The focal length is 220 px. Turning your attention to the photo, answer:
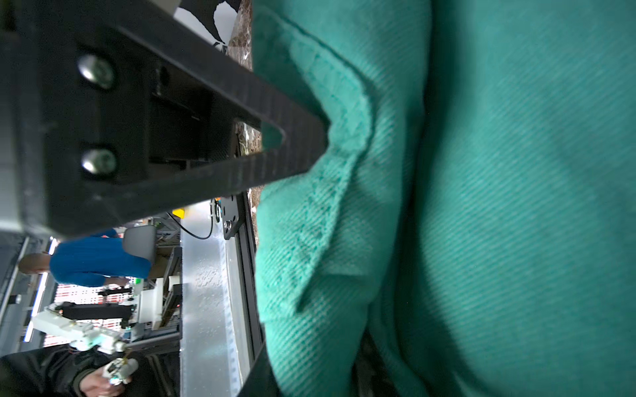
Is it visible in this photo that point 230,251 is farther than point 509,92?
Yes

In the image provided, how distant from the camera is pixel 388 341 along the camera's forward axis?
0.078 metres

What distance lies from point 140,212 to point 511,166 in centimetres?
9.5

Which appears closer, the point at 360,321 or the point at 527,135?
the point at 527,135

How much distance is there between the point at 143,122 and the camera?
2.53 inches

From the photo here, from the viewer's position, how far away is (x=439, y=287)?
6.9 cm

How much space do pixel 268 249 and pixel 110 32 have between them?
0.214ft

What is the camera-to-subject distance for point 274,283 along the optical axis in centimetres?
7.1

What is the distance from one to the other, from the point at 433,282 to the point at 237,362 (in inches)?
12.21

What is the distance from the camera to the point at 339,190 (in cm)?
6.5

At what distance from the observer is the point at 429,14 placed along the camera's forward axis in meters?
0.059

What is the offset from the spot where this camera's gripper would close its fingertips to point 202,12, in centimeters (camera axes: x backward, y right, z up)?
(-35.0, -22.4, 40.4)

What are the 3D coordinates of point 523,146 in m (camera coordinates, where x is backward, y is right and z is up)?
(-0.049, 0.046, 0.011)

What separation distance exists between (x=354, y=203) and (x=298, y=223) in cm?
1.9

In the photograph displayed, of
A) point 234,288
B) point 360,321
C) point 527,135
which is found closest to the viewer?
point 527,135

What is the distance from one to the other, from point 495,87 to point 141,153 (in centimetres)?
9.5

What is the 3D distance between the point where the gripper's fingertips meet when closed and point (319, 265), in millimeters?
44

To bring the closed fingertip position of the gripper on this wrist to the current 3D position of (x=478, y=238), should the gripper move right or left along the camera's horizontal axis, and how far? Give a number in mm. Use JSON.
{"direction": "right", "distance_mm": 41}

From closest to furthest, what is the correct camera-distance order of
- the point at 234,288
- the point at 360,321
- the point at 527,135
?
the point at 527,135
the point at 360,321
the point at 234,288

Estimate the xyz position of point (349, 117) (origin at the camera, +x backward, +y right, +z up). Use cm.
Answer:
(-6.1, 1.0, 2.2)

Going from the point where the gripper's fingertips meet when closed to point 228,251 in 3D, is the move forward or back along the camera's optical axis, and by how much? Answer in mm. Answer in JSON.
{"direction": "forward", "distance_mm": 258}

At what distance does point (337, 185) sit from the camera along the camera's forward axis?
0.213 feet

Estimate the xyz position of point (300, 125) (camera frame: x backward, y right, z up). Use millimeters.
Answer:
(-62, -4, 20)

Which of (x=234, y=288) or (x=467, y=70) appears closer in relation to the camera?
(x=467, y=70)

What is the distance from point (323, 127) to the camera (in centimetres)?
6.4

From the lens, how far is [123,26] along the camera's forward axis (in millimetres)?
50
